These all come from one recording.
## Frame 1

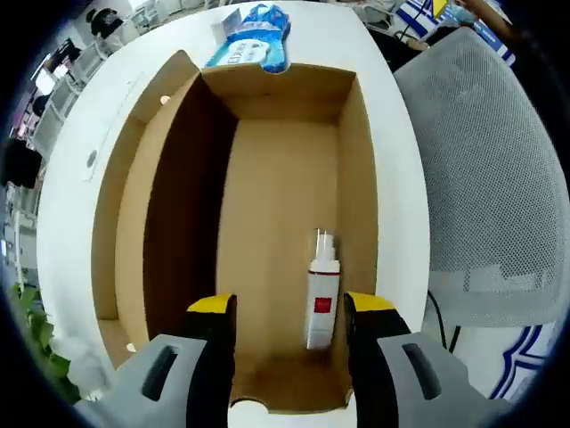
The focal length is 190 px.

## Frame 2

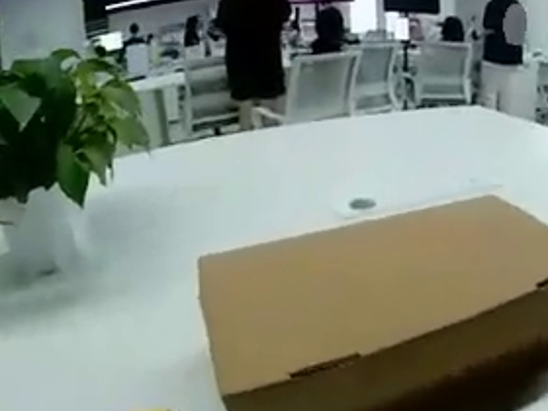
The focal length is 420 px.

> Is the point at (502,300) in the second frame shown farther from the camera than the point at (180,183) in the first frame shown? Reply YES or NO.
YES.
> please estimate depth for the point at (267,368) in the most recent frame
21.7 cm.
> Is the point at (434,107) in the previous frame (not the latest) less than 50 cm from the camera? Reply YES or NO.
YES.
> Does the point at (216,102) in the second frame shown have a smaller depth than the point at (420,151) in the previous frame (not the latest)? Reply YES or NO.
NO.
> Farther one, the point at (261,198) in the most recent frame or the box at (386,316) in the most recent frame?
The point at (261,198) in the most recent frame.
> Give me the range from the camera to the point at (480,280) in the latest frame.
25.3 cm.
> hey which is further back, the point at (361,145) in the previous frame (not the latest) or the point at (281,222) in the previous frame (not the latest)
The point at (281,222) in the previous frame (not the latest).
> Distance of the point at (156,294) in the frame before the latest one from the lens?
10.3 cm.
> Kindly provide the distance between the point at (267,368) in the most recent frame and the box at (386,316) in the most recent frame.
8.0 cm.
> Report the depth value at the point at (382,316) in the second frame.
24.0 cm.
